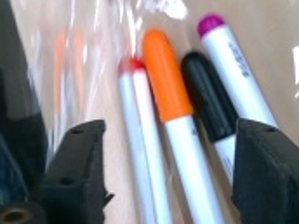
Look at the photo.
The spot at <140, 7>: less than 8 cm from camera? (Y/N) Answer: N
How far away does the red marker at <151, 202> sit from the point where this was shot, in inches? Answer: 7.5 in
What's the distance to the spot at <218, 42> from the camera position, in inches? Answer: 7.4 in
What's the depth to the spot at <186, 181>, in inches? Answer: 7.4 in
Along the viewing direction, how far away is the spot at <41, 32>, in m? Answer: 0.215 m
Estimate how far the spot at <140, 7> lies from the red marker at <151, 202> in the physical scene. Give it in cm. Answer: 10.4 cm
